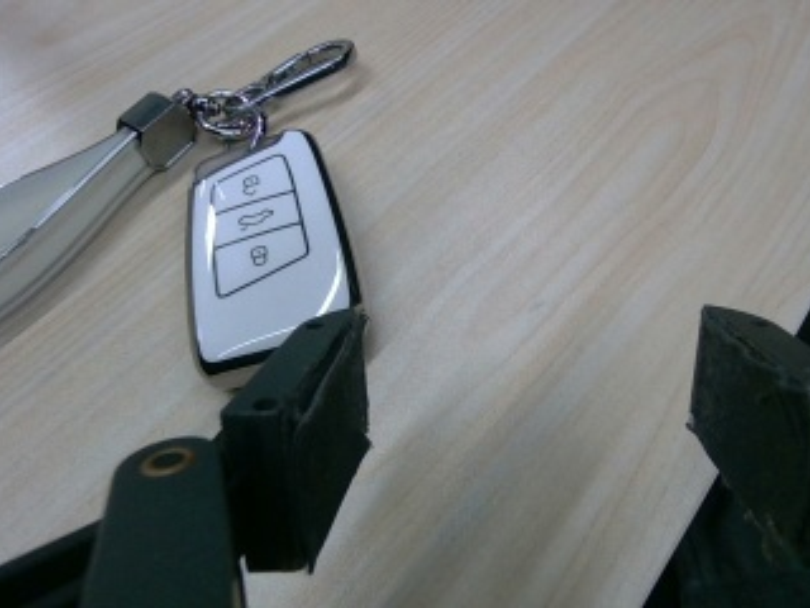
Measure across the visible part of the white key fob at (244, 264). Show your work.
Real size ≈ 3.9 cm
Edge pixels: (187, 282), (345, 234)
Size in pixels = √((345 − 187)² + (282 − 234)²) = 165 px
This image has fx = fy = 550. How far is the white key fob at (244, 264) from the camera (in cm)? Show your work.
Depth = focal length × real size ÷ size in pixels = 550 × 3.9 ÷ 165 = 13.0 cm
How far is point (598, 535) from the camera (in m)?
0.121
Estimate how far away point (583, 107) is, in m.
0.181
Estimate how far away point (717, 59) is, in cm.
19.6
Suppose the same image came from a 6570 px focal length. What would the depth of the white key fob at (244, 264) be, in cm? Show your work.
Depth = focal length × real size ÷ size in pixels = 6570 × 3.9 ÷ 165 = 155.3 cm
